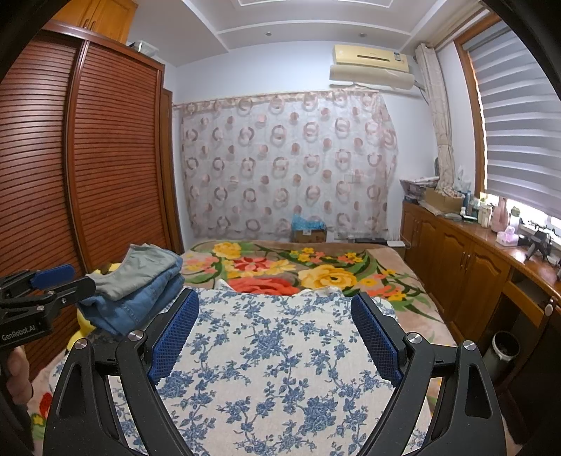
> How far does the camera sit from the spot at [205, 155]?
213.9 centimetres
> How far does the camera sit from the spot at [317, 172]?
205.7 centimetres
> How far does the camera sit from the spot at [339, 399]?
23.9 centimetres
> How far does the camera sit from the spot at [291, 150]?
202.8 centimetres
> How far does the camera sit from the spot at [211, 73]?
188.4 centimetres
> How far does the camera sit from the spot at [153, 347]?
6.5 centimetres
